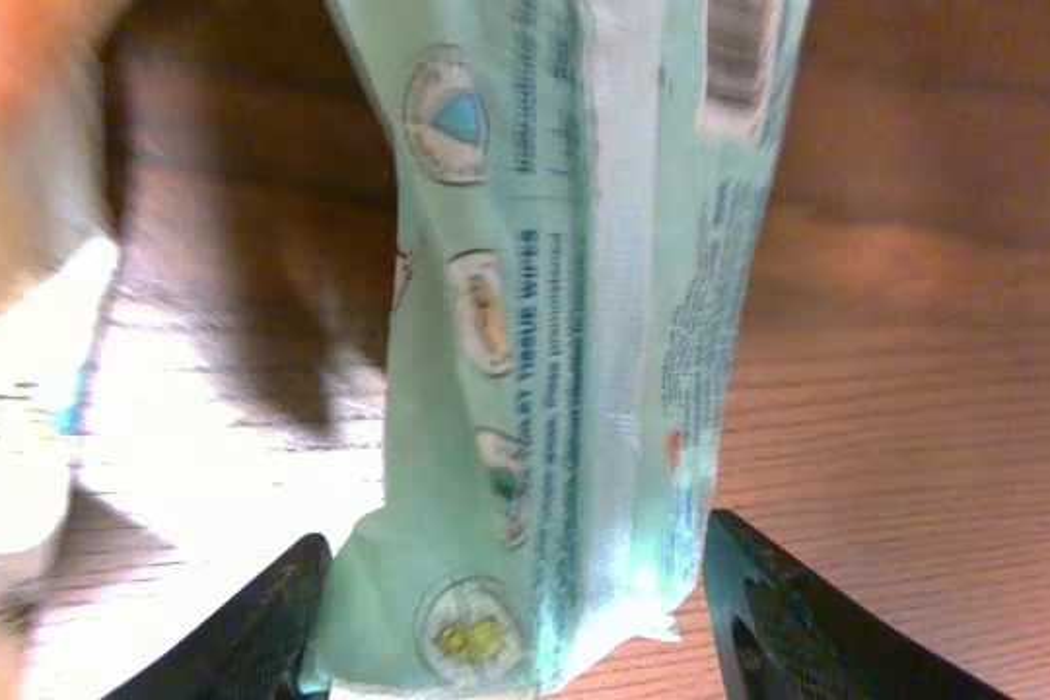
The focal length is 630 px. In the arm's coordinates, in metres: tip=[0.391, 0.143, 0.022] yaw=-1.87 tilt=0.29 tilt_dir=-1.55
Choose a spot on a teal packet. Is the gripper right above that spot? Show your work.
Teal packet: at (586, 113)
Where the gripper would land: (498, 579)
Error right in the picture ≈ 0.014 m
Error up in the picture ≈ 0.066 m
Picture right, in the arm's axes = (cos(yaw), sin(yaw)) = (cos(-1.87), sin(-1.87)) = (-0.295, -0.956)
Picture up, in the arm's axes = (-sin(yaw), cos(yaw)) = (0.956, -0.295)
Move = error right × picture right + error up × picture up = 0.014 × (-0.295, -0.956) + 0.066 × (0.956, -0.295) = (0.059, -0.033) m
Goal = tip + move = (0.391, 0.143) + (0.059, -0.033) = (0.450, 0.110) m
Distance to move = √(0.059² + (-0.033)²) = 0.068 m
Lined up (within 0.02 m)? 0.068 ≥ 0.02, so no
